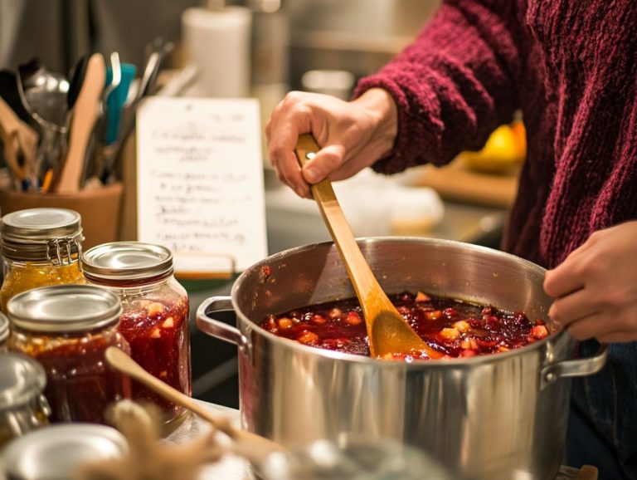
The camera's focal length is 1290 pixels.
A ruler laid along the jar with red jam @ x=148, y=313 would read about 14.8 cm.
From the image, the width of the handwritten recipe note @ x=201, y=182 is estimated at 13.2 cm.
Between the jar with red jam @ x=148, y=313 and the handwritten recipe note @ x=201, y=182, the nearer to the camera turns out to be the jar with red jam.
